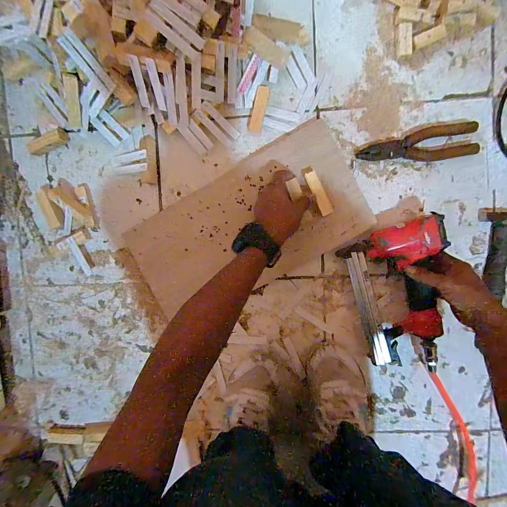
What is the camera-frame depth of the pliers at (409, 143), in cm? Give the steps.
Edge pixels: (354, 152), (476, 131)
True size across the line of sight ≈ 21.6 cm
Size in pixels = √((476 − 354)² + (152 − 131)²) = 124 px
Focal length ≈ 260 px
Distance = focal length × true size ÷ size in pixels = 260 × 21.6 ÷ 124 = 45.3 cm
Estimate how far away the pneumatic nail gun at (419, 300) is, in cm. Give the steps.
Edge pixels: (431, 212), (430, 371)
True size across the line of sight ≈ 26.9 cm
Size in pixels = √((431 − 430)² + (371 − 212)²) = 159 px
Distance = focal length × true size ÷ size in pixels = 260 × 26.9 ÷ 159 = 44.0 cm
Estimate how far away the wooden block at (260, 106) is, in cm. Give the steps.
Edge pixels: (265, 85), (252, 133)
True size across the line of sight ≈ 9.0 cm
Size in pixels = √((265 − 252)² + (133 − 85)²) = 50 px
Distance = focal length × true size ÷ size in pixels = 260 × 9.0 ÷ 50 = 46.8 cm
